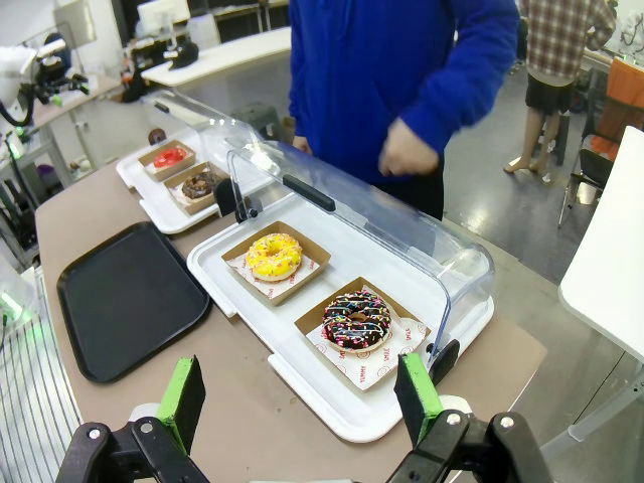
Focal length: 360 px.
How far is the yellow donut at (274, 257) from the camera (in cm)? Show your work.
Actual span ≈ 8.9 cm
Edge pixels: (247, 257), (300, 257)
Apparent span = 300 − 247 = 53 px
Distance from the camera = focal length × actual span / apparent span = 360 × 8.9 / 53 = 60.5 cm
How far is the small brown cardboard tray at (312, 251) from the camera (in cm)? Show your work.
Actual span ≈ 12.7 cm
Edge pixels: (249, 285), (301, 233)
Apparent span = √((301 − 249)² + (285 − 233)²) = 74 px
Distance from the camera = focal length × actual span / apparent span = 360 × 12.7 / 74 = 61.8 cm
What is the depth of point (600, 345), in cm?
122.3
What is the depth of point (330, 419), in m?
0.397
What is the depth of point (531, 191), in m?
2.081
